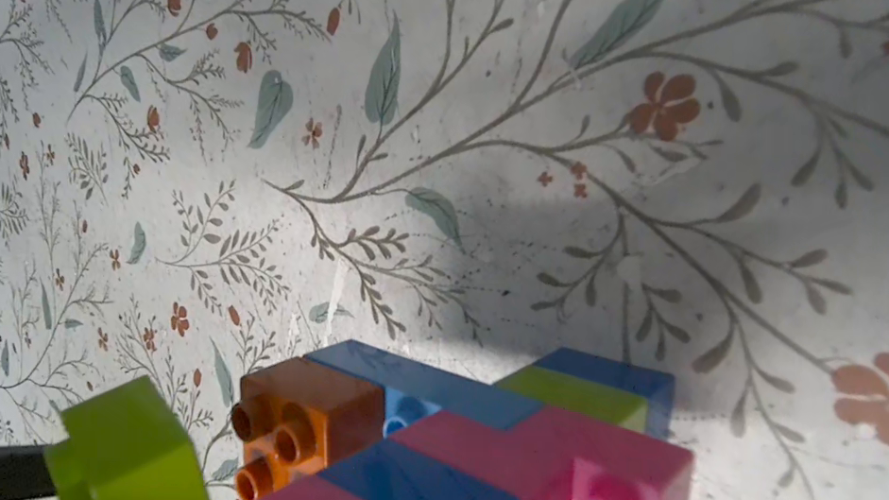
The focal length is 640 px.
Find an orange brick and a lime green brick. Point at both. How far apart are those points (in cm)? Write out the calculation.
Orange brick: pixel (308, 414), depth ≈ 14.6 cm
Lime green brick: pixel (126, 474), depth ≈ 11.4 cm
Gap in the image plane ≈ 3.0 cm
Depth gap = 14.6 - 11.4 = 3.2 cm
Total distance = √(gap in the image plane² + depth gap²) = √(3.0² + 3.2²) = 4.4 cm
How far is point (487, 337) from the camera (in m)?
0.199
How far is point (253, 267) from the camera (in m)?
0.274
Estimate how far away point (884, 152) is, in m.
0.128
